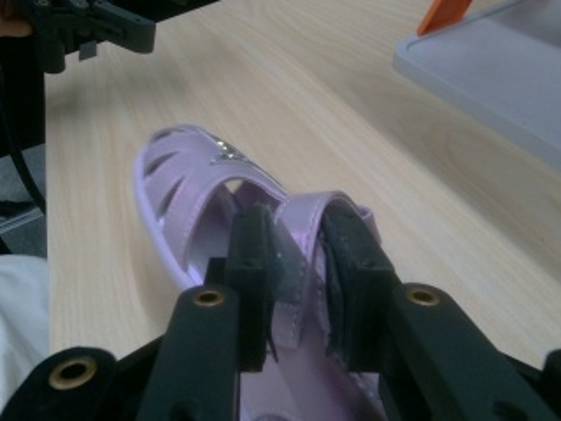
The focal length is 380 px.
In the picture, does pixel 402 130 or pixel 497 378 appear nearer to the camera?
pixel 497 378

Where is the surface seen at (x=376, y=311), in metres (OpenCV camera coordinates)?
(0.018, 0.020, 0.075)

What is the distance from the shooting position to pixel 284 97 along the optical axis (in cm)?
29.9

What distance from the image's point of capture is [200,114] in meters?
0.301

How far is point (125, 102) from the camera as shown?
0.331m

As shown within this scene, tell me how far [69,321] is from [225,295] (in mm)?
162

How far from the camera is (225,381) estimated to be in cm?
5.0

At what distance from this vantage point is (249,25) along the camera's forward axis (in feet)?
1.318

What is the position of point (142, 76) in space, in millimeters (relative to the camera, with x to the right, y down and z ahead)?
(-133, -130, 360)

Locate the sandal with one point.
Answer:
[186,185]

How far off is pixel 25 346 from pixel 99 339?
0.132 metres

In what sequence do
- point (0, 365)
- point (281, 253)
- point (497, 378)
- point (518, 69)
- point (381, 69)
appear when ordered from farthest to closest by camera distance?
point (381, 69)
point (518, 69)
point (0, 365)
point (281, 253)
point (497, 378)

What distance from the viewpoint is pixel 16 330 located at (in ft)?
0.887

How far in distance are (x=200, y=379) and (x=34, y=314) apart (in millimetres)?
308

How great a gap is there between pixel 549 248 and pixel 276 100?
20.1 cm

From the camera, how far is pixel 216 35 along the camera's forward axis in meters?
0.396

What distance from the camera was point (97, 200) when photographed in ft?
0.819

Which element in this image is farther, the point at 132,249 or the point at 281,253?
the point at 132,249
